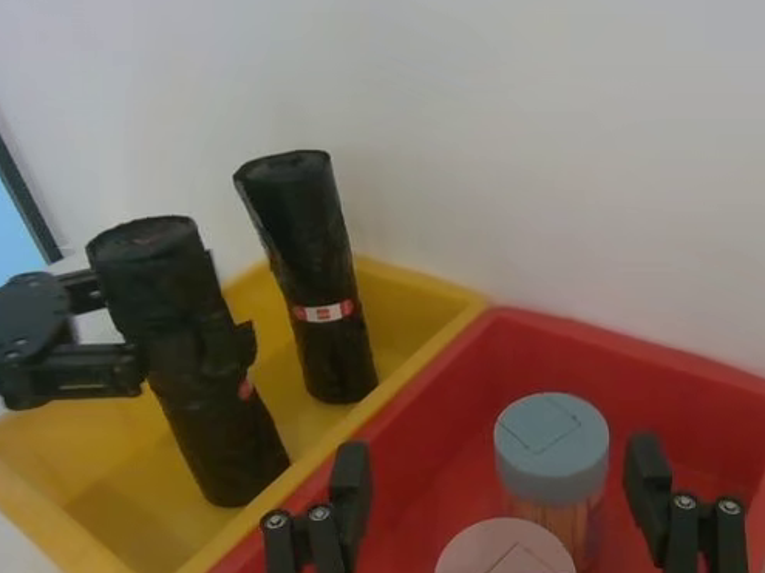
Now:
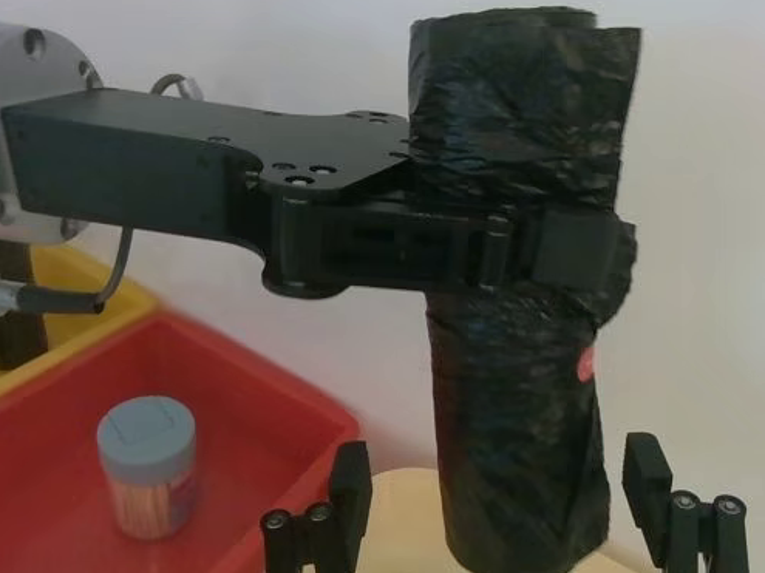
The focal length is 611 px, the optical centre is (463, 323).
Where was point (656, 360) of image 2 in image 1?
out of view
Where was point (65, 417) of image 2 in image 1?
[428, 442]
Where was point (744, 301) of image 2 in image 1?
out of view
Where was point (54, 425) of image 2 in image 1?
[420, 452]
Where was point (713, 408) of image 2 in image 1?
out of view
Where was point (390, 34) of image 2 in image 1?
out of view
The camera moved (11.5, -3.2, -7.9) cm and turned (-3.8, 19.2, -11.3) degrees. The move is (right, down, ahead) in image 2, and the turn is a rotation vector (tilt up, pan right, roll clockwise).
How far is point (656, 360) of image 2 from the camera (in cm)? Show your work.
Match in image 1: out of view, so can't triangulate
Depth by eye: about 30.1 cm
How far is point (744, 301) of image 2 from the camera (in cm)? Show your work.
Match in image 1: out of view, so can't triangulate
Depth by eye: about 27.2 cm
